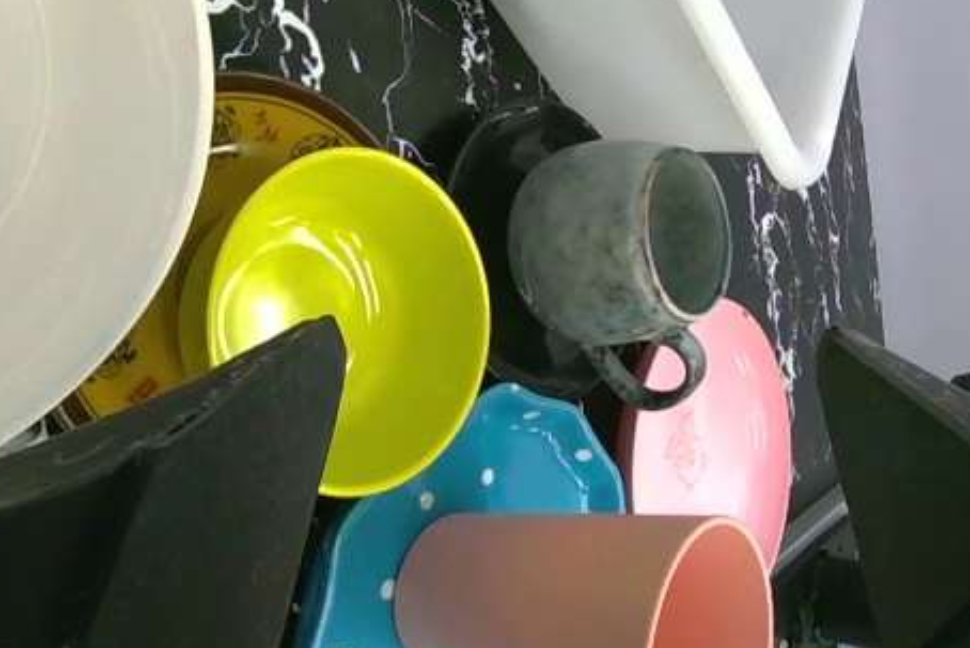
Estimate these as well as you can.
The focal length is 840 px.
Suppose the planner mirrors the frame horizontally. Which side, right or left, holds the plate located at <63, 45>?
Right

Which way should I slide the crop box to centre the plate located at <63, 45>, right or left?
Left

